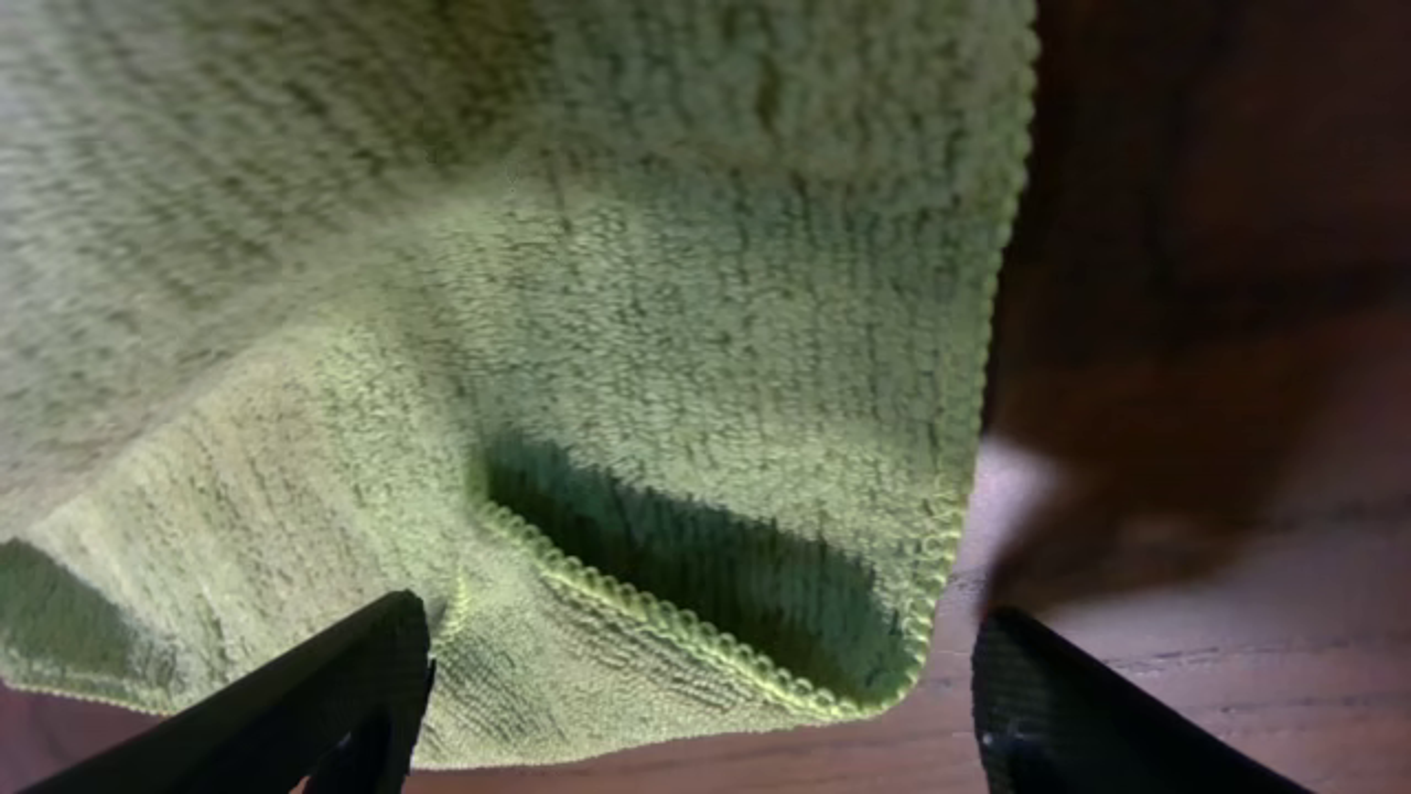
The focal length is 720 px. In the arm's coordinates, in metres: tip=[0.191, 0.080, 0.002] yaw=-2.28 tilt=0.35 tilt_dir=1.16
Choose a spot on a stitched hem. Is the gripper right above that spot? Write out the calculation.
Stitched hem: pixel (966, 409)
Where the gripper would land: (703, 642)
Gap right in the image ≈ 0.027 m
Gap up in the image ≈ 0.036 m
Image right, in the arm's axes = (cos(yaw), sin(yaw)) = (cos(-2.28), sin(-2.28)) = (-0.651, -0.759)
Image up, in the arm's axes = (-sin(yaw), cos(yaw)) = (0.759, -0.651)
Move = gap right · image right + gap up · image up = 0.027 · (-0.651, -0.759) + 0.036 · (0.759, -0.651) = (0.010, -0.044) m
Goal = tip + move = (0.191, 0.080) + (0.010, -0.044) = (0.201, 0.036) m
Distance to move = √(0.010² + (-0.044)²) = 0.045 m
Lined up (within 0.02 m)? 0.045 ≥ 0.02, so no
